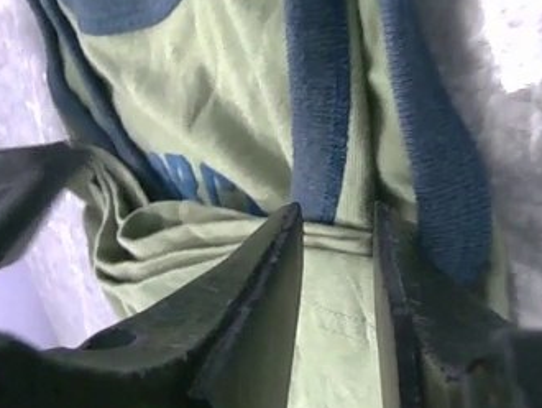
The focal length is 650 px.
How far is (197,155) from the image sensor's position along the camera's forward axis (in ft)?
0.769

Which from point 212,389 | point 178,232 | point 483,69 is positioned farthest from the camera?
point 178,232

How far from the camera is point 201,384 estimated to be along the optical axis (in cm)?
7.0

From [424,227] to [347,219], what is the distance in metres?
0.030

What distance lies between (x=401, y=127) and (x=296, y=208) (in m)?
0.031

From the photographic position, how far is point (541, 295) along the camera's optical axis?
13.6 cm

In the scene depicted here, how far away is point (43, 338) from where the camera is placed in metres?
0.848

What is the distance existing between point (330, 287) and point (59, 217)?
0.382m

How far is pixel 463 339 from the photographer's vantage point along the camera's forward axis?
7.3 centimetres

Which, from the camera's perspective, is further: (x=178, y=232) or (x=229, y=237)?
(x=178, y=232)

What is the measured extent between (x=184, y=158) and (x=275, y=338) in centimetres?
14.6

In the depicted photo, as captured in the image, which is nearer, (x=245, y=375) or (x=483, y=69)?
(x=245, y=375)

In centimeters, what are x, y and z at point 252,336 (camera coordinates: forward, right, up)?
(9.5, -0.2, -1.9)

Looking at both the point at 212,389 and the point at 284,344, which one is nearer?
the point at 212,389

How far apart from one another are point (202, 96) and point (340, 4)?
0.090 meters

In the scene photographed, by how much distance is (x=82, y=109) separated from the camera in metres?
0.308

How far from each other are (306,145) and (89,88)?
164 mm

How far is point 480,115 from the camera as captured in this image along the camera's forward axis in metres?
0.128

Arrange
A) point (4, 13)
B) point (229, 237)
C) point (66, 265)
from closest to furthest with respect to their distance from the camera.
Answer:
point (229, 237) → point (4, 13) → point (66, 265)

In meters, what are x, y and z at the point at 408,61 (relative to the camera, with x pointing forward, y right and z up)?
(0.127, 0.028, 0.029)

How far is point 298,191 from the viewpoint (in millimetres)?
169

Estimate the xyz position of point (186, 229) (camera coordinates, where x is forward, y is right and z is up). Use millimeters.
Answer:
(263, -32, -9)

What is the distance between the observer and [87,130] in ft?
1.017
